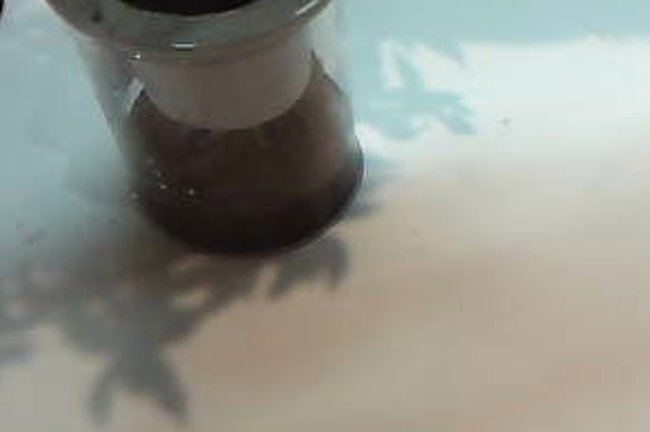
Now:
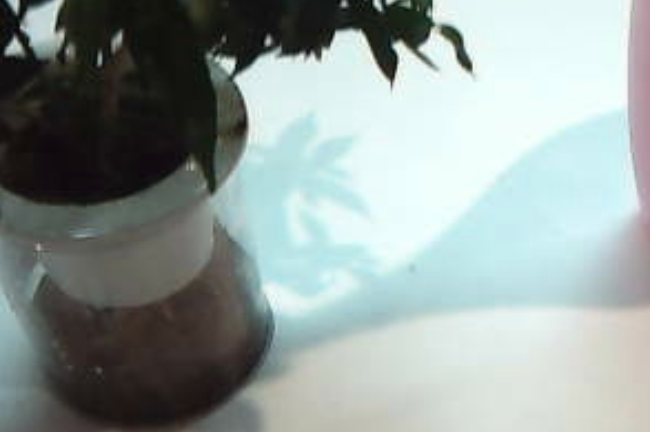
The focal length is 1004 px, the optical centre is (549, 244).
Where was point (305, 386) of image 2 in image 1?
[391, 230]
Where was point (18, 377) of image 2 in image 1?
[110, 195]
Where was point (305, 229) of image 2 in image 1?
[399, 72]
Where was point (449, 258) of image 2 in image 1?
[543, 113]
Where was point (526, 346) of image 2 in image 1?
[616, 210]
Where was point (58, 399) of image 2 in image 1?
[148, 220]
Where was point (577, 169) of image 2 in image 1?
out of view
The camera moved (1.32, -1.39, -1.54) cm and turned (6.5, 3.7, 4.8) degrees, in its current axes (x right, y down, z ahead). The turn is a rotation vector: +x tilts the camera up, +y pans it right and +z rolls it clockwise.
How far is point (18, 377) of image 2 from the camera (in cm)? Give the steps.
Match in image 1: (110, 195)
Lens distortion: small
With the camera's turn undone = (110, 195) rotated by (-6.5, -3.7, -4.8) degrees = (31, 350)
Shift in y = 350 − 377 = -27 px
Pixels from centre = 350 − 244 = 106 px
Depth = (focal length × move down − pixels from centre × move ahead) ÷ shift = (1004 × (-1.39) − 106 × (-1.54)) ÷ (-27) = (-1395.56 − (-163.24)) ÷ (-27) = -1232.32 ÷ (-27) = 45.6 cm
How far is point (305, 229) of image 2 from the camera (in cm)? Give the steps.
Match in image 1: (399, 72)
Lens distortion: small
With the camera's turn undone = (399, 72) rotated by (-6.5, -3.7, -4.8) degrees = (325, 202)
Shift in y = 202 − 229 = -27 px
Pixels from centre = 202 − 244 = -42 px
Depth = (focal length × move down − pixels from centre × move ahead) ÷ shift = (1004 × (-1.39) − (-42) × (-1.54)) ÷ (-27) = (-1395.56 − 64.68) ÷ (-27) = -1460.24 ÷ (-27) = 54.1 cm
